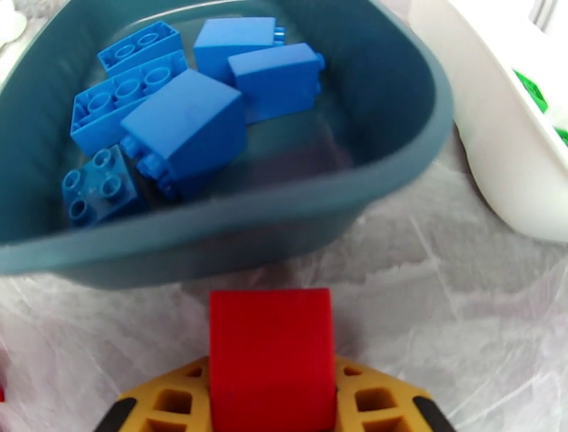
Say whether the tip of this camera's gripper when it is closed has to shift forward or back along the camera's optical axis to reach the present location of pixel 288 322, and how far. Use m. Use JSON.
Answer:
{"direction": "back", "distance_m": 0.021}

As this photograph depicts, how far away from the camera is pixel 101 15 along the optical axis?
0.494ft

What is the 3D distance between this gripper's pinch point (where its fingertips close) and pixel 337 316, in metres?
0.028

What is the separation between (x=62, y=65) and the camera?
0.385 feet

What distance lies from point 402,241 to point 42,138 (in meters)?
0.171

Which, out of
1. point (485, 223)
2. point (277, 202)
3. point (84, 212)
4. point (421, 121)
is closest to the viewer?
point (277, 202)

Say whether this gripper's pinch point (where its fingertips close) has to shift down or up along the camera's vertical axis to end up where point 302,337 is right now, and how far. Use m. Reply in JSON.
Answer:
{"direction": "up", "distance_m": 0.021}

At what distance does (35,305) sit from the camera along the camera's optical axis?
0.100m

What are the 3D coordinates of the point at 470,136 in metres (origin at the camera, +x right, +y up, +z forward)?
(0.099, 0.043, 0.122)

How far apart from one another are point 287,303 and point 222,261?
23 millimetres

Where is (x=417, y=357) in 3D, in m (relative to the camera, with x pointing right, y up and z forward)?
(0.055, -0.052, 0.096)

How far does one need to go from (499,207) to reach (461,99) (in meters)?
0.061

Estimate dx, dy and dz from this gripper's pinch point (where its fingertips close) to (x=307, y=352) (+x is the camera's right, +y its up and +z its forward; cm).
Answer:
(0.5, 1.7, -2.4)

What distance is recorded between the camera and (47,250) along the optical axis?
0.145ft

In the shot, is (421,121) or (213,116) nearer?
(421,121)

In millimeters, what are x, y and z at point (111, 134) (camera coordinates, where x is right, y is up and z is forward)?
(-76, 41, 118)

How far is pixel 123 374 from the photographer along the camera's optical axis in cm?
9.2

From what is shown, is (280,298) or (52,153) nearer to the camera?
(280,298)

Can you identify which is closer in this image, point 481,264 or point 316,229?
point 316,229

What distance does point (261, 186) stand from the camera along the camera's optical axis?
0.122 meters

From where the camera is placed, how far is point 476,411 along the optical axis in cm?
8.3

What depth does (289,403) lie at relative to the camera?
0.202ft

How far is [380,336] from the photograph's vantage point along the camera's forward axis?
0.100m

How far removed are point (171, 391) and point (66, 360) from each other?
6.7 centimetres

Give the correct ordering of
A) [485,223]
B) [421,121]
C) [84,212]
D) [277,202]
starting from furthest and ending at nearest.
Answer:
[485,223]
[84,212]
[421,121]
[277,202]

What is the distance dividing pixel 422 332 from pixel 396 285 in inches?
0.88
